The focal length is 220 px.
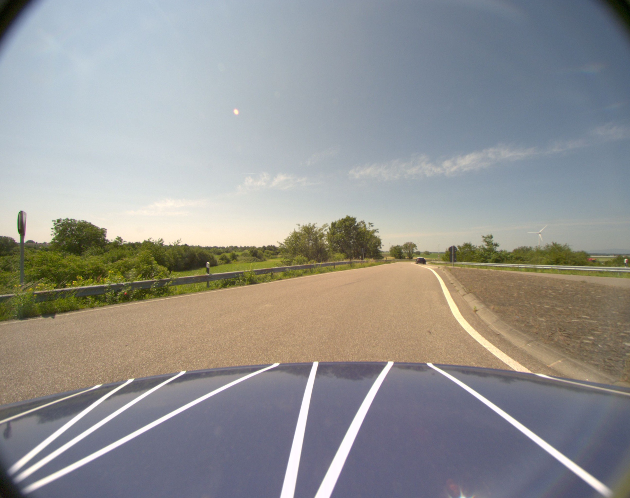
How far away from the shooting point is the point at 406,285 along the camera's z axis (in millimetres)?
10363

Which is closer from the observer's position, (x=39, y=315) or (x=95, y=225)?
(x=39, y=315)

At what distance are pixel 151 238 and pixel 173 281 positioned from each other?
55.4 m

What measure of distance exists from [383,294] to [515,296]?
393 cm

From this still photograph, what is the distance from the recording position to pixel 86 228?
5831cm

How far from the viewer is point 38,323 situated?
17.8 ft

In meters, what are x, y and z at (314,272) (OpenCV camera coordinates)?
(-0.10, 1.49, 16.00)

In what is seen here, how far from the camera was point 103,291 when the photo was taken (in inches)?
267

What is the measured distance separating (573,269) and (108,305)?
29633 mm

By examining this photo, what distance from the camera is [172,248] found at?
59563 millimetres

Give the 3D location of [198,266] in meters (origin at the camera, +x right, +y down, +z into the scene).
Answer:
(-37.46, 4.72, 70.47)

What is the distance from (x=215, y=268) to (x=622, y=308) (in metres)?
72.8

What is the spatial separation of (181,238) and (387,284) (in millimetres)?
64975

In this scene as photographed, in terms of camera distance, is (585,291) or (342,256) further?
(342,256)

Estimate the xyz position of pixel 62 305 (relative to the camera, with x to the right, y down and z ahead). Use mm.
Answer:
(-6683, 1412, 5825)

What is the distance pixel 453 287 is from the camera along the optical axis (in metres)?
9.57

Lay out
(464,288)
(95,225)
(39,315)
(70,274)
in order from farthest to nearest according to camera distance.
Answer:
(95,225) → (70,274) → (464,288) → (39,315)

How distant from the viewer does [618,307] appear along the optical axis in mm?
5283

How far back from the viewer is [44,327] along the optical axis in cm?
509

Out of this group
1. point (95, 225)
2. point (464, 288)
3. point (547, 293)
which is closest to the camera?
point (547, 293)

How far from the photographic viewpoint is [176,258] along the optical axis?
5927cm

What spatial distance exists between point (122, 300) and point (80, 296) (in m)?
1.03

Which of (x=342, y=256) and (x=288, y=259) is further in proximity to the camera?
(x=342, y=256)
